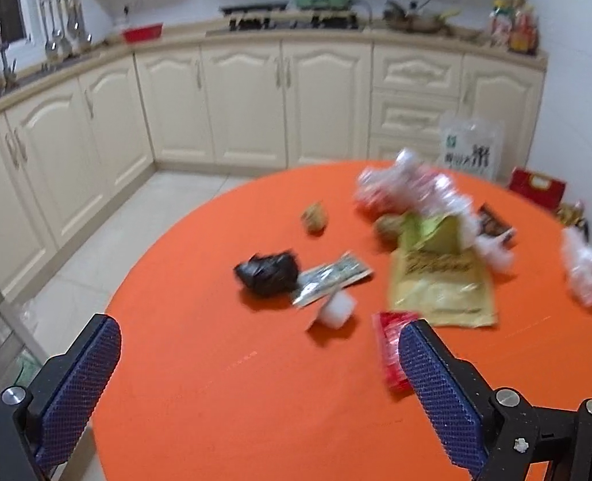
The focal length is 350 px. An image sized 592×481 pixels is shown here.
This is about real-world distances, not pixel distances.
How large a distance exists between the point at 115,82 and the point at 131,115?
22.3 centimetres

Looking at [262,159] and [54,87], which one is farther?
[262,159]

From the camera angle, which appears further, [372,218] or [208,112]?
[208,112]

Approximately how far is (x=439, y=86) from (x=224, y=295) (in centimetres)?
147.9

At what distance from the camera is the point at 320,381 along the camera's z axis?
0.992ft

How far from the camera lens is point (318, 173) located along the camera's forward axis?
570 mm

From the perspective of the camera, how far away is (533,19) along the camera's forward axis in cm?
114.7

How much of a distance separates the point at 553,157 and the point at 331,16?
3.979 ft

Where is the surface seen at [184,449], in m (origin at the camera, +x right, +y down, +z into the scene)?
(-0.086, 0.174, 0.248)

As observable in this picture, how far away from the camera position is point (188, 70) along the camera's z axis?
160.3cm

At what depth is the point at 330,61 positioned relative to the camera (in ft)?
4.819

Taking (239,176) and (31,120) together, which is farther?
(239,176)

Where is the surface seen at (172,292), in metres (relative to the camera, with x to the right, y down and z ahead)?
(-0.136, 0.060, 0.379)

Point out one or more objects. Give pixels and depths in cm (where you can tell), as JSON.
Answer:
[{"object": "black crumpled bag", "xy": [266, 271], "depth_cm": 37.2}, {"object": "white plastic wad", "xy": [581, 262]}, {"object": "round orange table", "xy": [257, 422], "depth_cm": 27.2}, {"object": "stove", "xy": [291, 18], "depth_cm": 151.7}, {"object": "small white cup", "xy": [337, 308], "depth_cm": 34.5}, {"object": "green printed wrapper", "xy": [331, 273], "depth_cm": 40.3}]

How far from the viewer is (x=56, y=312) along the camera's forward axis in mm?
1179

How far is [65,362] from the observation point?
0.075m

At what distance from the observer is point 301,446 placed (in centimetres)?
25.6

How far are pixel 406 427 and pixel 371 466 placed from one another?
0.045 m
